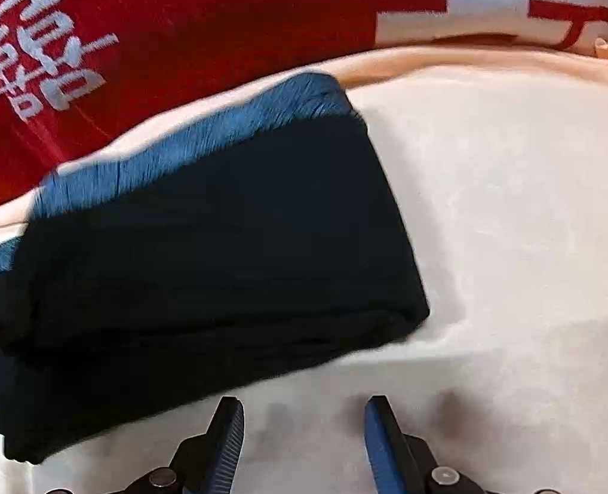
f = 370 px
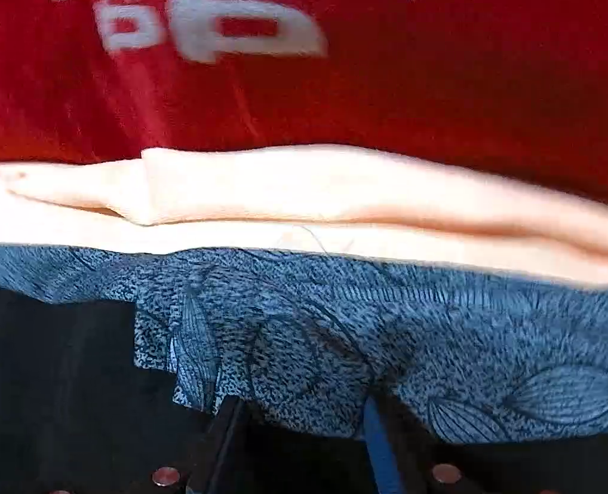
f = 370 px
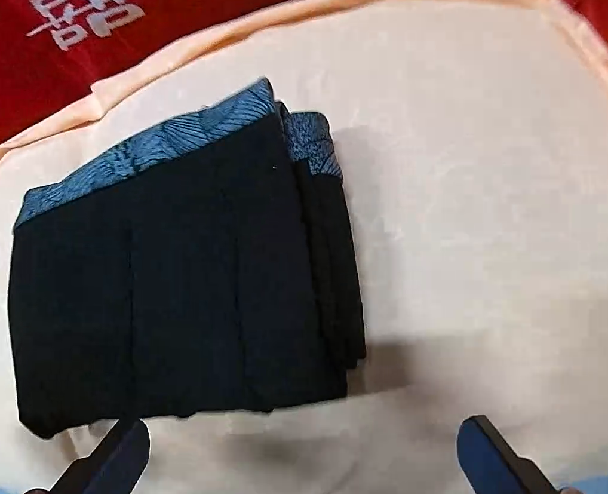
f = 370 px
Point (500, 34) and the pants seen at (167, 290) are 39 cm apart.
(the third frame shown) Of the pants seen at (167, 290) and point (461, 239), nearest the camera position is the pants seen at (167, 290).
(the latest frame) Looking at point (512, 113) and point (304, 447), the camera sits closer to point (304, 447).
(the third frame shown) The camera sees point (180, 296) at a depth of 20 cm.
